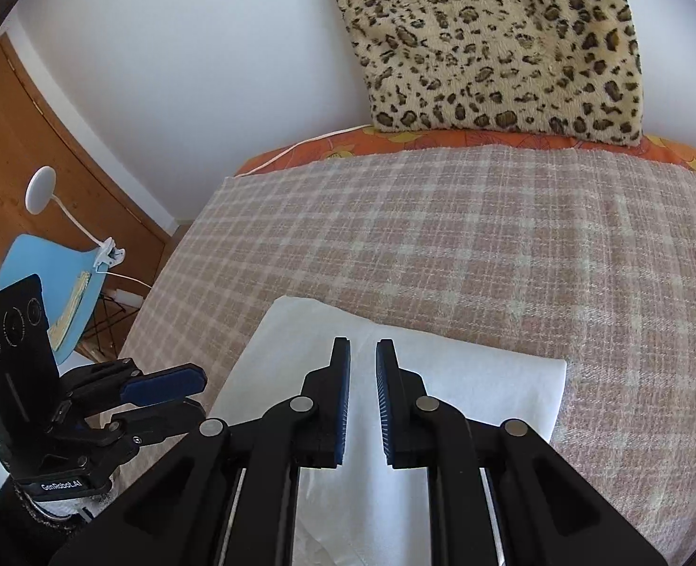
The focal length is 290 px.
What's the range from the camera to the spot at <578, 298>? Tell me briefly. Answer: About 151 millimetres.
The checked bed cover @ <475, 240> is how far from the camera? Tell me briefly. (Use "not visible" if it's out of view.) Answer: Roughly 214 millimetres from the viewpoint.
